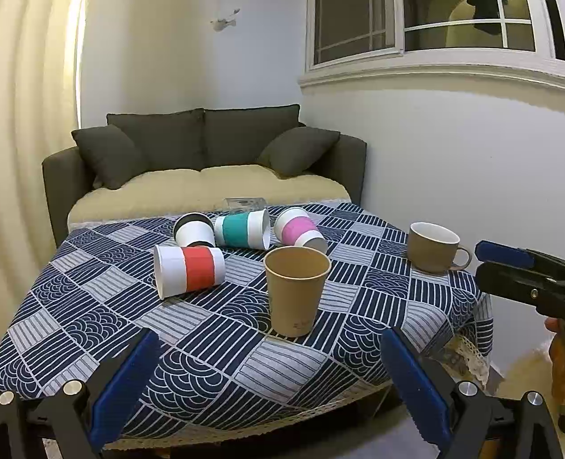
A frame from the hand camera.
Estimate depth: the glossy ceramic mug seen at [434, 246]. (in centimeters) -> ~41.9cm
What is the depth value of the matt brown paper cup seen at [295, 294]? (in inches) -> ~10.5in
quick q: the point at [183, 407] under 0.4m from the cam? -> yes
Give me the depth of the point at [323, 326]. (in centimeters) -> ~31.7cm
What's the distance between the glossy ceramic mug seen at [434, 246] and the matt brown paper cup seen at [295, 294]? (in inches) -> ~11.4in
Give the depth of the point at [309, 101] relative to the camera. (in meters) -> ~1.575m
